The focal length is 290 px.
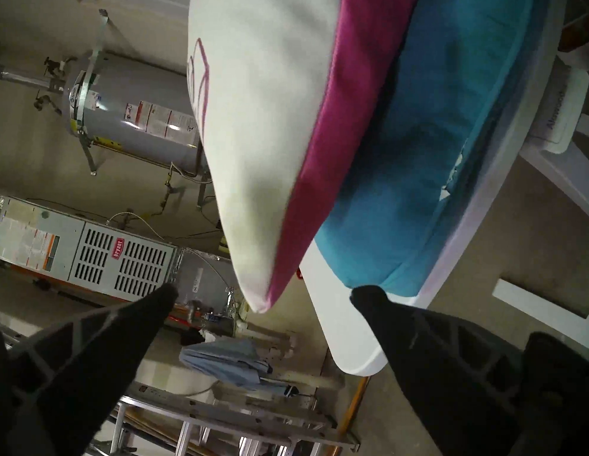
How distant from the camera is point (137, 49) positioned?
66.07 inches

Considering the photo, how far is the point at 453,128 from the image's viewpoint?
178 millimetres

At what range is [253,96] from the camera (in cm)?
12.7

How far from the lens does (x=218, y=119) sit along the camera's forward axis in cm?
14.4

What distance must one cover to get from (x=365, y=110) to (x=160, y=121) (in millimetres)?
1840

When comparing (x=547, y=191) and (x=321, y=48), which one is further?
(x=547, y=191)

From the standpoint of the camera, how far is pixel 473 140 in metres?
0.177

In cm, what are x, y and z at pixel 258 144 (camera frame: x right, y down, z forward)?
(-1.6, -3.8, 12.7)

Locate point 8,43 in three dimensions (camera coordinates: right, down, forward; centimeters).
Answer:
(-228.7, -151.7, 161.3)

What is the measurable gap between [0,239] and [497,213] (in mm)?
2294

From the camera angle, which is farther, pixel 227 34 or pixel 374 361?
pixel 374 361

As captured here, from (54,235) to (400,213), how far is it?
1.736 metres

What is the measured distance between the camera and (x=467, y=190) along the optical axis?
0.205 m

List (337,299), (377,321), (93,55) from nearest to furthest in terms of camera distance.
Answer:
(377,321), (337,299), (93,55)

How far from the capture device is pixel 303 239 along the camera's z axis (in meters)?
0.143

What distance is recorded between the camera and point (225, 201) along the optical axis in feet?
0.455

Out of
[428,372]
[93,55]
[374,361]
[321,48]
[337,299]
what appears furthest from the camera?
[93,55]

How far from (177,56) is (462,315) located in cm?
207.9

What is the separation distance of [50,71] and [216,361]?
7.601 feet

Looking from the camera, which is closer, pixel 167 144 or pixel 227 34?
pixel 227 34

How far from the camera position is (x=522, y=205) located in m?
0.900

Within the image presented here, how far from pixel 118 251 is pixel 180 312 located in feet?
1.793

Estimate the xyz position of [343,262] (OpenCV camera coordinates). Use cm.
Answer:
(3.8, 2.7, 22.4)
